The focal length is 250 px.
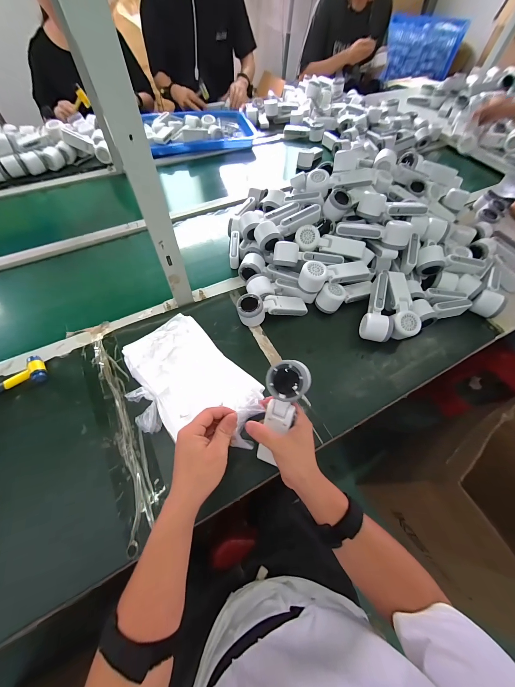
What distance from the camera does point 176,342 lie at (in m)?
0.49

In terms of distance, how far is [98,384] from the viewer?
1.652 feet

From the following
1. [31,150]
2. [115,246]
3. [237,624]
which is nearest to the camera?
[237,624]

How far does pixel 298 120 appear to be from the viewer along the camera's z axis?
1121 mm

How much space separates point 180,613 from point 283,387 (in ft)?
0.92

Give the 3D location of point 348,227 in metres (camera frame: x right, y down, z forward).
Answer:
(0.216, -0.274, 0.598)

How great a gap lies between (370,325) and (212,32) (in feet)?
5.31

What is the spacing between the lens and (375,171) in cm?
67.9

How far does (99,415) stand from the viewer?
0.47 metres

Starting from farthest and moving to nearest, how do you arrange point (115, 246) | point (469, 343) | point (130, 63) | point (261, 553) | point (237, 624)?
1. point (130, 63)
2. point (115, 246)
3. point (469, 343)
4. point (261, 553)
5. point (237, 624)

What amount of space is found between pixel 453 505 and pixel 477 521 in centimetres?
5.1

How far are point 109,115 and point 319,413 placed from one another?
0.53 m

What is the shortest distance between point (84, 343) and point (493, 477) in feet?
4.65

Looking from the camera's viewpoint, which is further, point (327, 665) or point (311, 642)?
point (311, 642)

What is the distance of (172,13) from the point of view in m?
1.05

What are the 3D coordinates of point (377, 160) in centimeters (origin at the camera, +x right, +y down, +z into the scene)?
(34.2, -52.3, 72.1)

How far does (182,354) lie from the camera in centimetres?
47.6

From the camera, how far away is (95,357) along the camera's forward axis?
20.82 inches

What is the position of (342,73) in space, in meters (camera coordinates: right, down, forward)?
(0.495, -1.580, 1.474)

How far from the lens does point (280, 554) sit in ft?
1.61

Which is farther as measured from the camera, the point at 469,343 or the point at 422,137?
the point at 422,137

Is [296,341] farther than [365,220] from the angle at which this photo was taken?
No

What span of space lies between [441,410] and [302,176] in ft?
3.81
